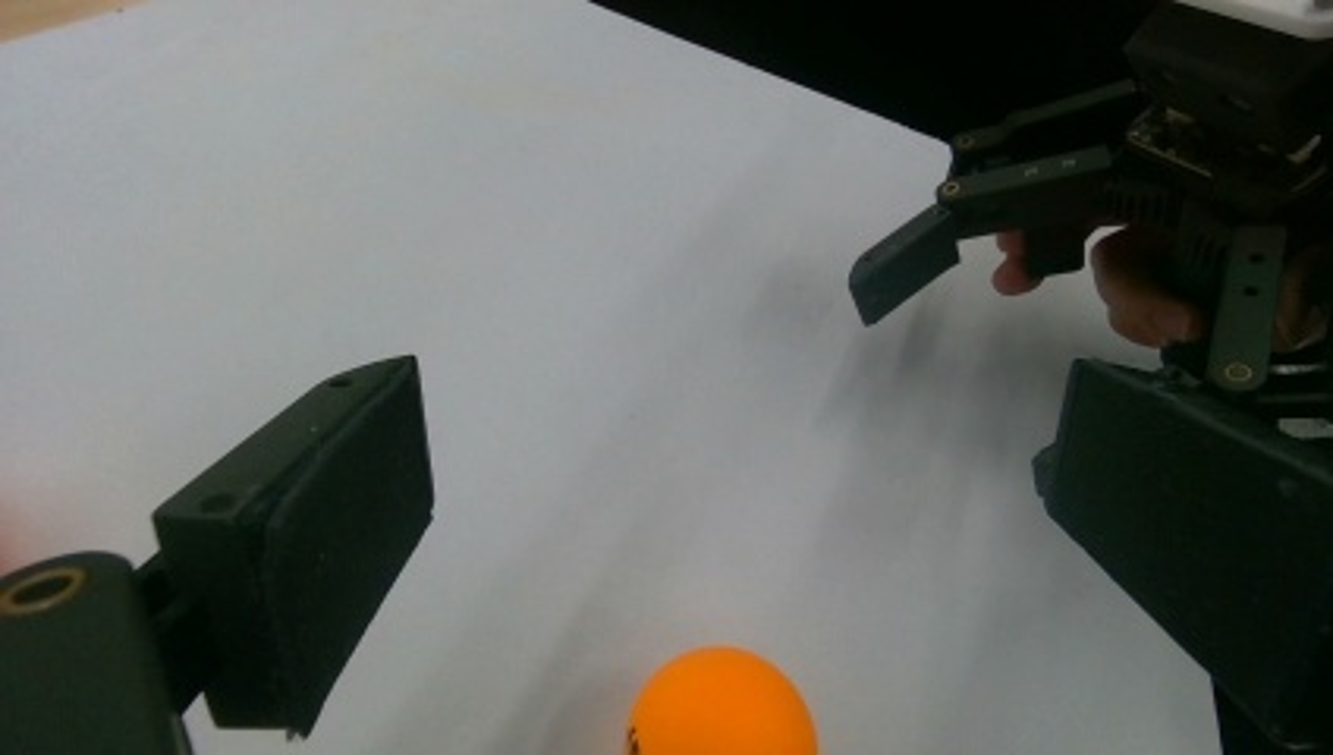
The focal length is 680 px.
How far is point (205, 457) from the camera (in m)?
0.18
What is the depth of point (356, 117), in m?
0.29
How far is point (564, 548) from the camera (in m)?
0.18
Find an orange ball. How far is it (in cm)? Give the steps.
Position in the image: (721, 703)
Endpoints: (636, 701), (803, 701)
Size in pixels = 803 - 636 = 167 px
Actual size ≈ 3.4 cm
Depth = focal length * actual size / size in pixels = 680 * 3.4 / 167 = 13.8 cm
